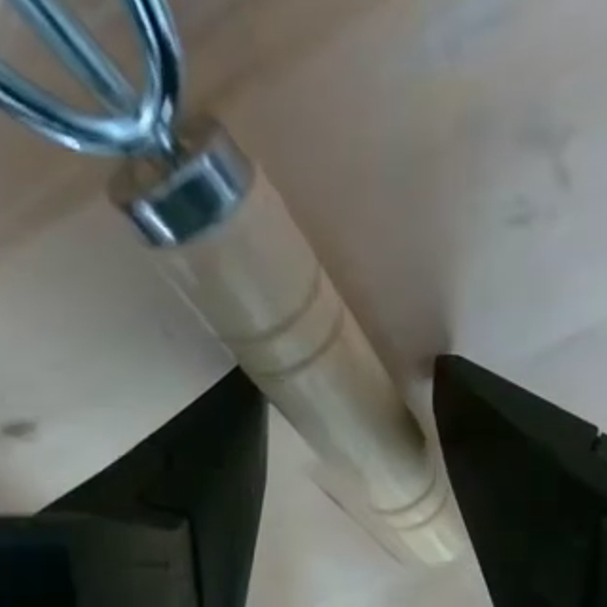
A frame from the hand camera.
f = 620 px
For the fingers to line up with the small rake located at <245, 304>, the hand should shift 1.5 cm to the left.
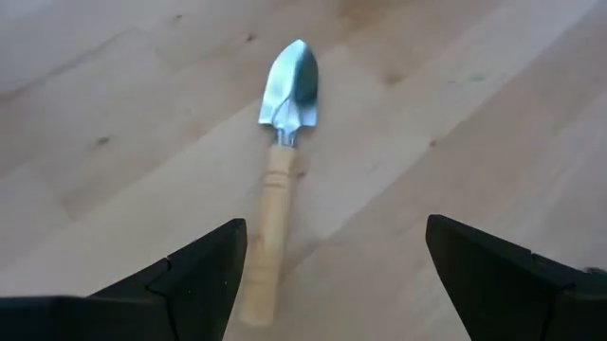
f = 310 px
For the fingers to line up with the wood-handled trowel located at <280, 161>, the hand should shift 2.5 cm to the left.
